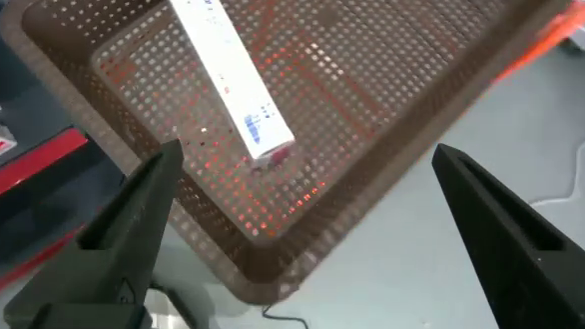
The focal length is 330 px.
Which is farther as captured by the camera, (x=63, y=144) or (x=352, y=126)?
(x=63, y=144)

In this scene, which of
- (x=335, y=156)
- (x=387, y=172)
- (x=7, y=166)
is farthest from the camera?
(x=7, y=166)

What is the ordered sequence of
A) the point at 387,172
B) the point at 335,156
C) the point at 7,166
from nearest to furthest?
1. the point at 387,172
2. the point at 335,156
3. the point at 7,166

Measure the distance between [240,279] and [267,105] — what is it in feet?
0.508

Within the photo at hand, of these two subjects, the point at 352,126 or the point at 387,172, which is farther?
the point at 352,126

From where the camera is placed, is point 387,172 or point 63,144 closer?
point 387,172

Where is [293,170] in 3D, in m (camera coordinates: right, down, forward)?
(0.002, 0.007, 0.361)

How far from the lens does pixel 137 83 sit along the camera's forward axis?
360 mm

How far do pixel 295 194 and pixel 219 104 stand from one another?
0.131 metres

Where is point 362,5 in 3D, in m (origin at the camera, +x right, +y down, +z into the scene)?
(0.087, -0.197, 0.402)

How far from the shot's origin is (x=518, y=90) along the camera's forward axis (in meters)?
1.267

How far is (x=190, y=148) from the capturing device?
0.354 metres

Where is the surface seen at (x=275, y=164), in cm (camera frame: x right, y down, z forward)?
(-1.9, 0.0, 35.9)

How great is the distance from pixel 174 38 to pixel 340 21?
201 millimetres

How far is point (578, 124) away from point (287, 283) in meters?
1.532

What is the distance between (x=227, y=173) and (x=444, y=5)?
0.346m

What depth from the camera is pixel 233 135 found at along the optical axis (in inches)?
14.19

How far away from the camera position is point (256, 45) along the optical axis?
1.248 feet

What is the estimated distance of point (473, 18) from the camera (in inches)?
16.25

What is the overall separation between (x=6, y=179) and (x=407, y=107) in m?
0.771

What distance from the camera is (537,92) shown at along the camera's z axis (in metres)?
1.279

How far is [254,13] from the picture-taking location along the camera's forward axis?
0.388 meters

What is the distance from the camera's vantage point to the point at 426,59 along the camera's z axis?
396 mm
